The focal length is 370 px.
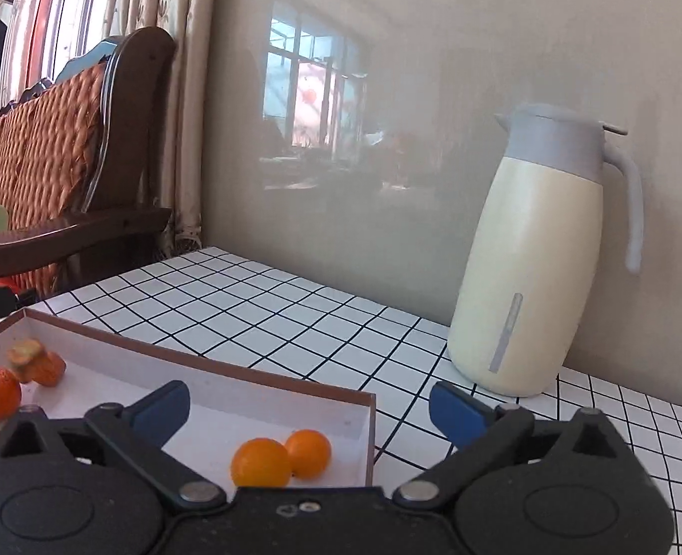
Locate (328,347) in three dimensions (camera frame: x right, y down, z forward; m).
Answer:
(-0.012, 0.071, 0.379)

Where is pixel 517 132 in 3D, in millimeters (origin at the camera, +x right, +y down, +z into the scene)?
(163, -132, 295)

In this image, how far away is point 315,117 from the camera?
512 mm

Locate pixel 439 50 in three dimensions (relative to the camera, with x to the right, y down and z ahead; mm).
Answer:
(131, -290, 403)

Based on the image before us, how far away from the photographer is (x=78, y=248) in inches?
17.63

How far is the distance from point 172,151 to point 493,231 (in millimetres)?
552

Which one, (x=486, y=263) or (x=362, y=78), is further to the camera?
(x=362, y=78)

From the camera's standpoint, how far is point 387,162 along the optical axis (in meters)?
0.479

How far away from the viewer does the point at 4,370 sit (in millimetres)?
194

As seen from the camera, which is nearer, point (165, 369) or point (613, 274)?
point (165, 369)

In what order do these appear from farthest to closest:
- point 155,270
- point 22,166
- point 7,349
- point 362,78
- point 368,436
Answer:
point 22,166
point 155,270
point 362,78
point 7,349
point 368,436

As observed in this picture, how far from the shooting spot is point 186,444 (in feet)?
0.733

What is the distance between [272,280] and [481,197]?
0.989 feet

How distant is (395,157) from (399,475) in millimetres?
381

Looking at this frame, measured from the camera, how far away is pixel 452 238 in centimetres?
46.1

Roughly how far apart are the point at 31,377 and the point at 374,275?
437mm

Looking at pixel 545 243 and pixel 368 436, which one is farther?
pixel 545 243

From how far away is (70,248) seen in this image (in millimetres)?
435

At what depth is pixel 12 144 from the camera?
745mm

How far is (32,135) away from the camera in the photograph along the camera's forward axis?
0.660m

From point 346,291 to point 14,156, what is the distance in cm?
102.6

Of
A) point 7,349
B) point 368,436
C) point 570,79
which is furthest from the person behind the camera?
point 570,79

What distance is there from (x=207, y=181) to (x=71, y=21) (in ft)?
5.561
